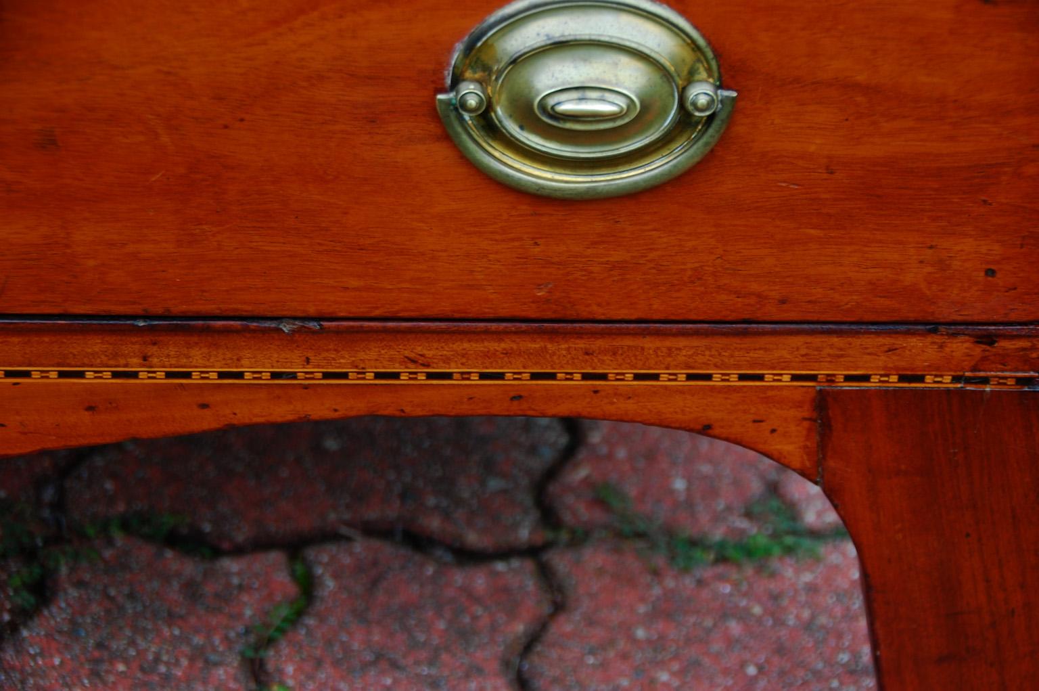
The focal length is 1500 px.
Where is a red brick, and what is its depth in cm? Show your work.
Location: (337, 480)
Opposite edges: (67, 484), (561, 451)
Size in pixels = √((561 - 67)² + (484 - 451)²) = 495 px
Physical size ≈ 21.5 cm
Distance = focal length · physical size / size in pixels = 1500 · 21.5 / 495 = 65.2 cm
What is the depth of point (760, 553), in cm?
62.1
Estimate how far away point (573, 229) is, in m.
0.415
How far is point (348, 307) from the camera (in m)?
0.427
